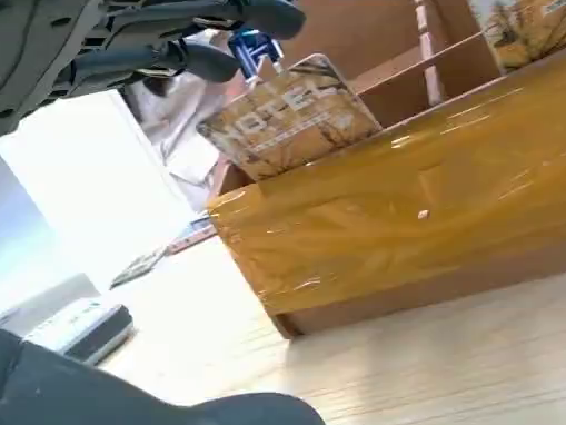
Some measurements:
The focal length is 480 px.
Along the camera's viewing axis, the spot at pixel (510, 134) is 14.0 cm out.
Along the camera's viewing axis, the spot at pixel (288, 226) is 17.8 cm out.
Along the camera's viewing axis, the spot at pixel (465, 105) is 14.1 cm out.
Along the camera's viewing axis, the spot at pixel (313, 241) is 17.8 cm out.
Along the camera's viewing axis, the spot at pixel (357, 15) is 27.4 cm out.
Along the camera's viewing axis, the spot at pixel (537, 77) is 13.1 cm out.
